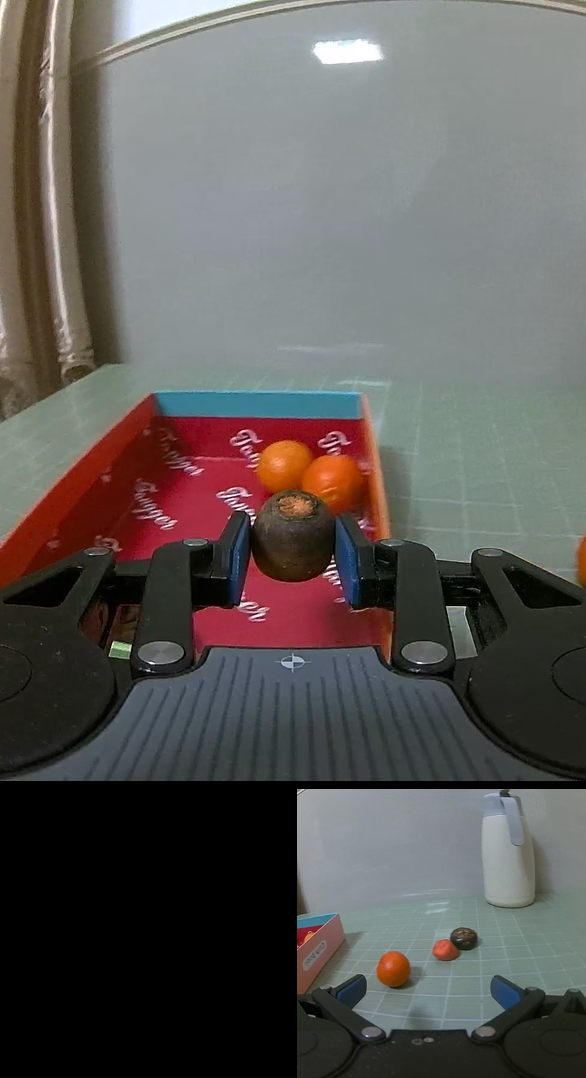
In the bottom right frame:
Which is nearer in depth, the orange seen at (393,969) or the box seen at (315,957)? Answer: The orange
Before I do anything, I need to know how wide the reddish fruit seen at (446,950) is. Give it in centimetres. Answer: 3.0 cm
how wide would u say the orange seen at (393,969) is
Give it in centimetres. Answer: 4.0 cm
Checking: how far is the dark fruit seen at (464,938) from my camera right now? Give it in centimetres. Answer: 26.9 cm
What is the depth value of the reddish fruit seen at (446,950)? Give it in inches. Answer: 9.8 in
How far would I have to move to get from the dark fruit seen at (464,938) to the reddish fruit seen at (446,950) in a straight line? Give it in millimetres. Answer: 36 mm
